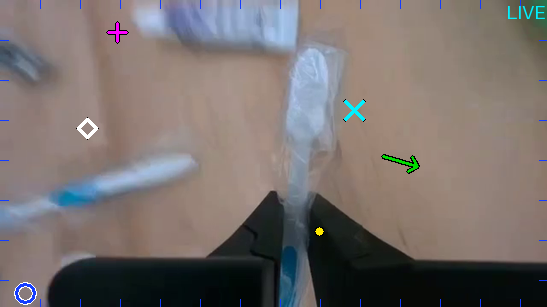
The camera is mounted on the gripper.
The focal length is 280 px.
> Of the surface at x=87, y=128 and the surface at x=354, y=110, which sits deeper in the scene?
Between the surface at x=87, y=128 and the surface at x=354, y=110, the greater distance from the camera belongs to the surface at x=87, y=128.
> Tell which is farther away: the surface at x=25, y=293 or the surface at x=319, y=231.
As for the surface at x=25, y=293 and the surface at x=319, y=231, the farther away is the surface at x=25, y=293.
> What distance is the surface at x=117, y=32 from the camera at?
The distance from the camera to the surface at x=117, y=32 is 20.1 cm.
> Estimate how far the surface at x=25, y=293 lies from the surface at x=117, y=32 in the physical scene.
The distance of the surface at x=117, y=32 from the surface at x=25, y=293 is about 18.3 cm.
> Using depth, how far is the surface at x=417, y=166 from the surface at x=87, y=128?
In the real scene, the surface at x=417, y=166 and the surface at x=87, y=128 are separated by 21.0 cm, point to point.
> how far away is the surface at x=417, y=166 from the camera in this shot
The depth of the surface at x=417, y=166 is 14.7 cm.
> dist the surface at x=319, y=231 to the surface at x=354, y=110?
The real-world distance between the surface at x=319, y=231 and the surface at x=354, y=110 is approximately 9.9 cm.
